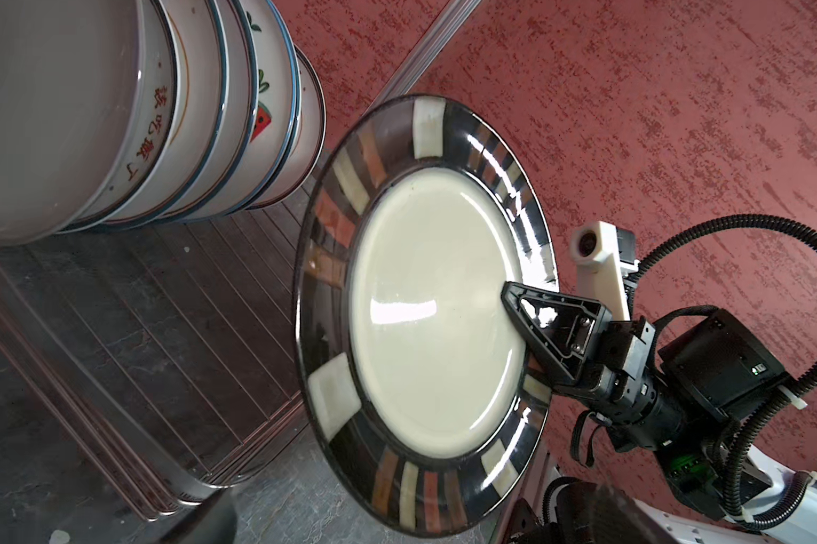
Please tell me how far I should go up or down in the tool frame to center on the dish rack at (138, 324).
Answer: down: 2.2 in
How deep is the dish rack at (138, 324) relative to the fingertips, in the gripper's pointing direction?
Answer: about 7.4 in
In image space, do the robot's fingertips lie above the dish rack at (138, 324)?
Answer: no
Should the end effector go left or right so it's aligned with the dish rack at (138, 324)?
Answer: left
